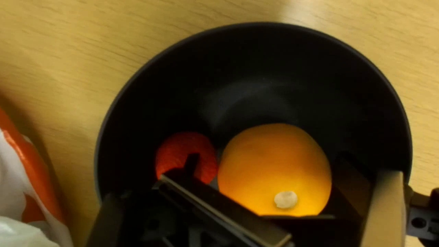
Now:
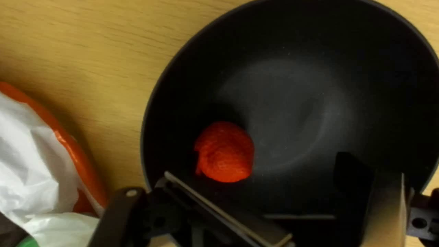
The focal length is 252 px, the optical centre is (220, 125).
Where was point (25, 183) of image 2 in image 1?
out of view
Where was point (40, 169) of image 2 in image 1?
out of view
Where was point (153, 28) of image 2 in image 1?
[127, 47]
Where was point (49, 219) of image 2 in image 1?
out of view
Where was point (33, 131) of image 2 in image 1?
out of view
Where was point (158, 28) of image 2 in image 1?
[132, 47]
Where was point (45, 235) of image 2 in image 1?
out of view
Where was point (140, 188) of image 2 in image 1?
on the gripper
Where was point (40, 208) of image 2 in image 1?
out of view
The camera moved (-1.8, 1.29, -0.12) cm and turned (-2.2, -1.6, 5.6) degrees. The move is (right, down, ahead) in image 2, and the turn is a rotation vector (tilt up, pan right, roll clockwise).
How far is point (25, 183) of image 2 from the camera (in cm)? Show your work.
In image 1: out of view, so can't triangulate
Depth by eye: about 16.4 cm
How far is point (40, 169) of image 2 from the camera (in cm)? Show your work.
In image 1: out of view, so can't triangulate
Depth by eye: about 16.8 cm
